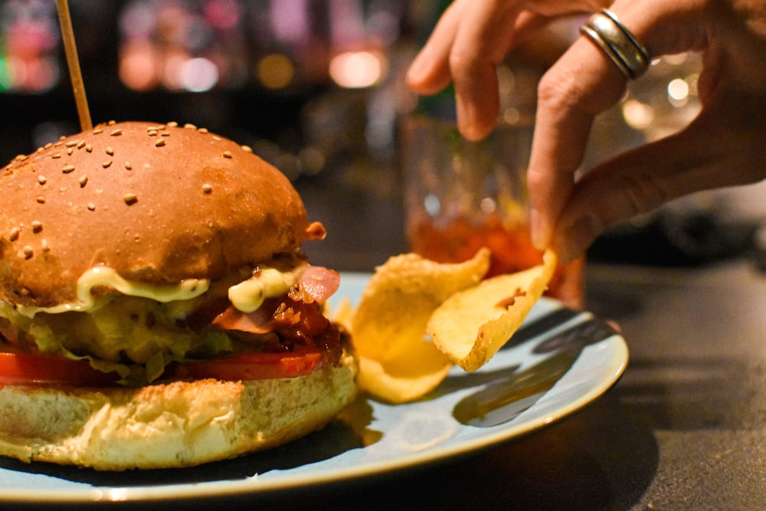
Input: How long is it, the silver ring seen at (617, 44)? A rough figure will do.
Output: It measures roughly 2 centimetres.
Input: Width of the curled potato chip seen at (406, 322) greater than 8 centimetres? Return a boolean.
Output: false
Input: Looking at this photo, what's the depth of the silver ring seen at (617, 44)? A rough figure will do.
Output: Roughly 28 centimetres.
